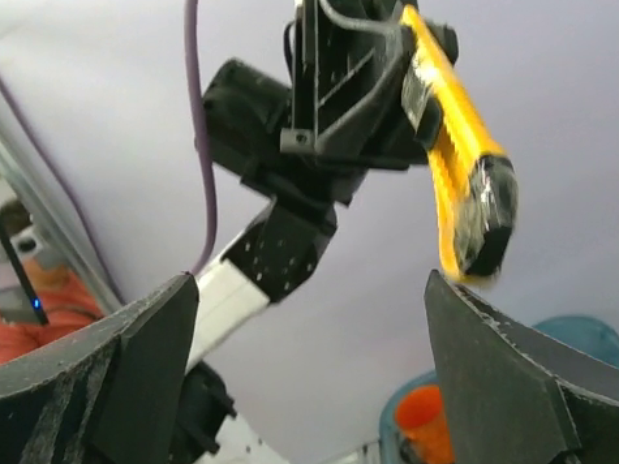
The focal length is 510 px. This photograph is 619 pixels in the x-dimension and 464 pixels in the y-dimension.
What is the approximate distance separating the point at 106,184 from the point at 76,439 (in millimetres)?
747

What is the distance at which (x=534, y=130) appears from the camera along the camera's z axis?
0.70 metres

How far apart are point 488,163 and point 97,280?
2.534ft

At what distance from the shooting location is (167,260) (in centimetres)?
79.1

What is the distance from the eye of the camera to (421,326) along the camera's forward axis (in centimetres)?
81.4

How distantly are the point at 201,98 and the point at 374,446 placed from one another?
72.5 cm

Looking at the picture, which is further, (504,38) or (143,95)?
(143,95)

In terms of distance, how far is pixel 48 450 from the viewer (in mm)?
61

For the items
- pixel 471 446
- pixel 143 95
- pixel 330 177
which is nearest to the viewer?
pixel 471 446

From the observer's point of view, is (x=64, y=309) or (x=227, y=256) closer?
(x=227, y=256)

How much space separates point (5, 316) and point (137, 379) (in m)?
0.77

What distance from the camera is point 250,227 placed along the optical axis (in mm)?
365

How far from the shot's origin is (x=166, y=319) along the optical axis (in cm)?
11.8

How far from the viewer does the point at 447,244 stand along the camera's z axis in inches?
5.55

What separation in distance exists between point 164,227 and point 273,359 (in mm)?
281

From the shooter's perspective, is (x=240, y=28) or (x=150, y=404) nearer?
(x=150, y=404)

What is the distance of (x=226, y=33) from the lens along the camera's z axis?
26.35 inches

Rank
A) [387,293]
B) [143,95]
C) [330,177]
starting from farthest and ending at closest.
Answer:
[387,293] > [143,95] > [330,177]

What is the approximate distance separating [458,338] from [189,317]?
0.227 ft

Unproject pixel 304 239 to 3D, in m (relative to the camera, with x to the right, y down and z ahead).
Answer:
(-0.003, 0.005, 0.355)

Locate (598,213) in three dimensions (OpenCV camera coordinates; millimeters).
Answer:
(422, -28, 726)

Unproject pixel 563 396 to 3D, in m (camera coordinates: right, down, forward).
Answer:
(0.034, 0.022, 0.068)

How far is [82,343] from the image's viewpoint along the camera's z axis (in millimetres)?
96
